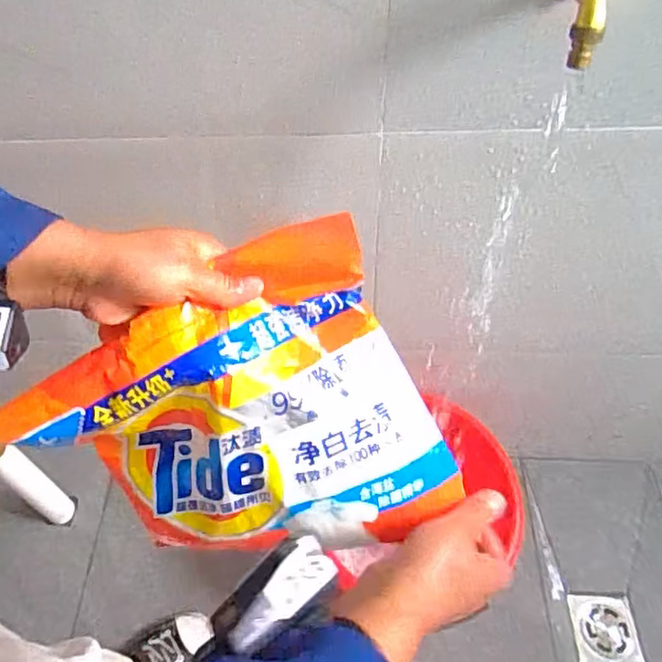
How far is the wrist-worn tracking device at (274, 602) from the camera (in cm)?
31.7
